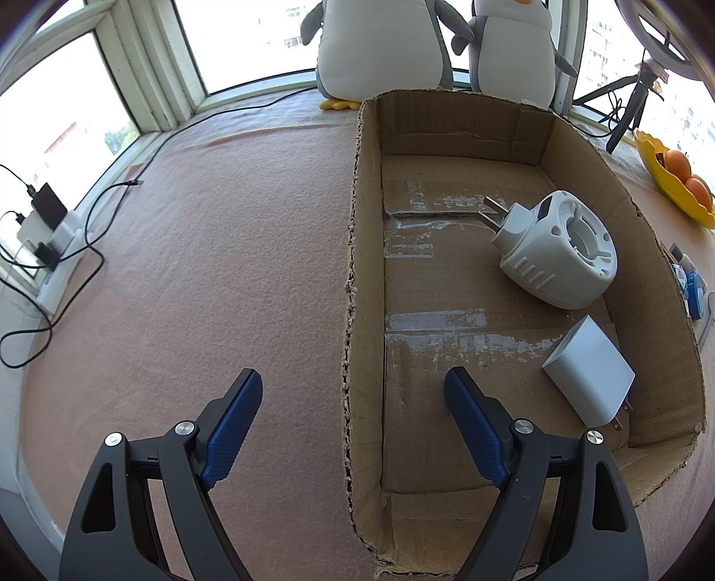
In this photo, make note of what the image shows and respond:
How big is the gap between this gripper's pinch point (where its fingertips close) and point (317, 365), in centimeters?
1.8

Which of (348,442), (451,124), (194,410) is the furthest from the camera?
(451,124)

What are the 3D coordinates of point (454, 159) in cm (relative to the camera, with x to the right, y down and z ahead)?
(8.7, -11.6, 20.1)

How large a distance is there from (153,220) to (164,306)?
5.06 inches

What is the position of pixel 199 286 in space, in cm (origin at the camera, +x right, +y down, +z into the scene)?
(-10.7, -0.7, 17.3)

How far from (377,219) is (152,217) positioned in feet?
0.812

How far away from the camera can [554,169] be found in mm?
169

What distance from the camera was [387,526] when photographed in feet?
0.287

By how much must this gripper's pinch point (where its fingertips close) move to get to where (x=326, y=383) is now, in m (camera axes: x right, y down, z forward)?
(-0.012, 0.008, 0.001)

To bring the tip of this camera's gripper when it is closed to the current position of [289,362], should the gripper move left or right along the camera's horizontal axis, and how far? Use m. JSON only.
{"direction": "left", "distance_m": 0.032}

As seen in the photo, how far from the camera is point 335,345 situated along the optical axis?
0.141 meters

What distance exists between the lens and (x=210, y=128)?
33.9 cm

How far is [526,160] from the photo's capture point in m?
0.191

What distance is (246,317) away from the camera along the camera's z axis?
155 mm

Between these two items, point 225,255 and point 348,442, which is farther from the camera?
point 225,255

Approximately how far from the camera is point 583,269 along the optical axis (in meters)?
0.089

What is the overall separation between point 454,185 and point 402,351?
132 mm

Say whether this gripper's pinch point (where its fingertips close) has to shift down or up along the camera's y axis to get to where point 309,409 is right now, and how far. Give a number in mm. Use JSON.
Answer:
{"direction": "down", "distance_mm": 20}

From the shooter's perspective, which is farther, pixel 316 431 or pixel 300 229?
pixel 300 229

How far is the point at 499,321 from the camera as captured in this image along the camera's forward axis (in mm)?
130

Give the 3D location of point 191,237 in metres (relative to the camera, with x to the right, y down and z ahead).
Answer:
(-0.135, -0.050, 0.201)

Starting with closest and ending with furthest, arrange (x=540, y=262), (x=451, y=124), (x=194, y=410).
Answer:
1. (x=540, y=262)
2. (x=194, y=410)
3. (x=451, y=124)

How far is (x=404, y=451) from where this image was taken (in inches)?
4.20

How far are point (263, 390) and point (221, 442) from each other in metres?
0.063

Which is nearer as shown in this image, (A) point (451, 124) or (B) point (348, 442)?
(B) point (348, 442)

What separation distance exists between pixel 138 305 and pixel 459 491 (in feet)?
0.813

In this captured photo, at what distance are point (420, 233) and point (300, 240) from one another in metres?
0.079
